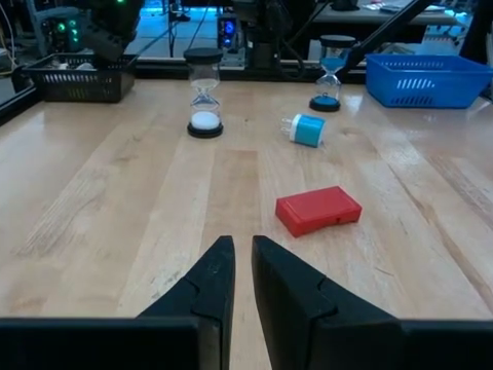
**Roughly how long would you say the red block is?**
64 mm

